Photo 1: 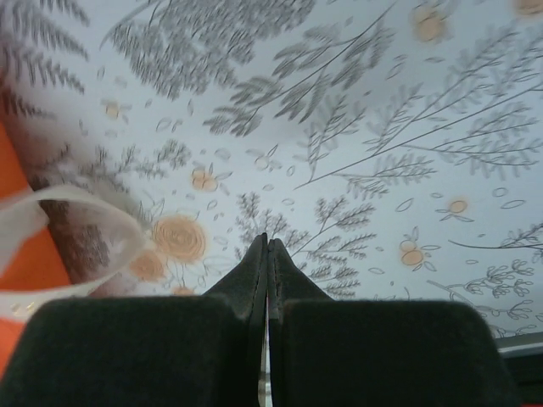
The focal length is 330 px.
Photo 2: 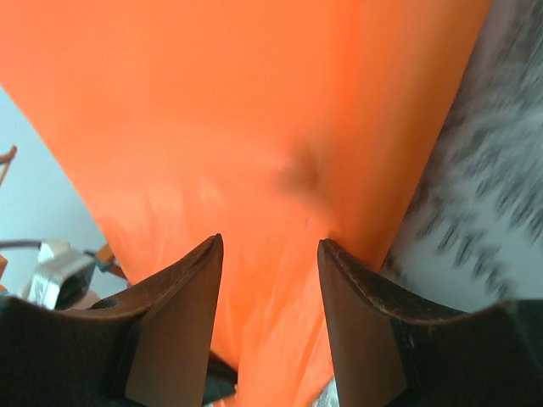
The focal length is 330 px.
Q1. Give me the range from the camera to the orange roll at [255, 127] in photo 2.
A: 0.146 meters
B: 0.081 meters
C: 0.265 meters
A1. A

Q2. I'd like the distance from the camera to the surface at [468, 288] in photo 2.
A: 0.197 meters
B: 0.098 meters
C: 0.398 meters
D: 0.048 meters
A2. B

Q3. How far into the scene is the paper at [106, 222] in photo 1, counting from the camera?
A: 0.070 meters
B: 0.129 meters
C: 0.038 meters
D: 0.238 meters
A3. D

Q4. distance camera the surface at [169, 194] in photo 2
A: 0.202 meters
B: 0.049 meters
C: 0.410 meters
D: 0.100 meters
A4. A

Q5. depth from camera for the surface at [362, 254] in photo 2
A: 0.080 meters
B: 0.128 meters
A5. B

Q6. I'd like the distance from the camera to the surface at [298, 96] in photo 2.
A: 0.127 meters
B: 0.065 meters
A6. A

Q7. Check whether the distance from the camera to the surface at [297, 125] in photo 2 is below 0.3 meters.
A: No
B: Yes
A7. B

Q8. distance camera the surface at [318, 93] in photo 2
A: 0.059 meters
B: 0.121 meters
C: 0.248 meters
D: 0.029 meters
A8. B

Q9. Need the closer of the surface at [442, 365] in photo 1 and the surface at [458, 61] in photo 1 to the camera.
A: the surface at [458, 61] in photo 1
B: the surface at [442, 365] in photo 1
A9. B

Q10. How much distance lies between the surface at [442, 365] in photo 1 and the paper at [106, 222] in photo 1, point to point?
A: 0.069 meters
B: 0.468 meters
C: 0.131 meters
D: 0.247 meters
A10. D

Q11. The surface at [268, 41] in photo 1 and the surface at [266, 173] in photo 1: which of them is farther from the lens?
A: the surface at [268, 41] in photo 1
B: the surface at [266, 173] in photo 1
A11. B

